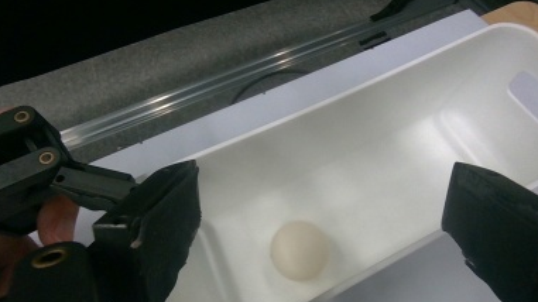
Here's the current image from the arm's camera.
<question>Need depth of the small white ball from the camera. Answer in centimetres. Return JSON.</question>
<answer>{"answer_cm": 23.3}</answer>
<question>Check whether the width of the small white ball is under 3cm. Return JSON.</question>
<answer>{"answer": false}</answer>
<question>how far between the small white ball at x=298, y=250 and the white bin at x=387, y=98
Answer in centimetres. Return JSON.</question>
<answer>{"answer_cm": 12.9}</answer>
